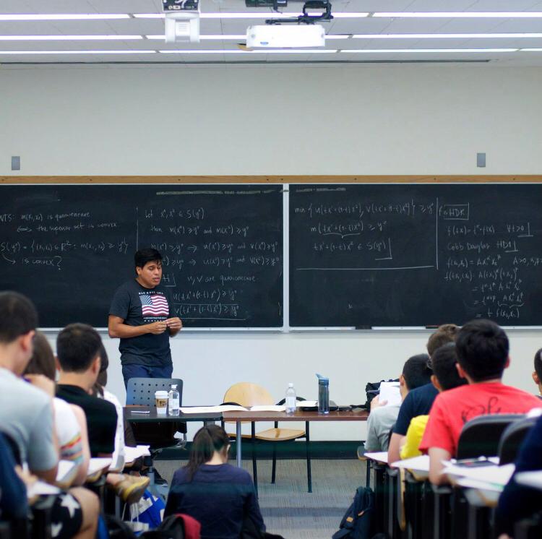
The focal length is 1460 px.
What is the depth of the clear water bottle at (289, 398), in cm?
958.2
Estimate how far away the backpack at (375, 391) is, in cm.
996.3
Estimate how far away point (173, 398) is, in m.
9.264
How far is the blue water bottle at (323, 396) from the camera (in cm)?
957.5
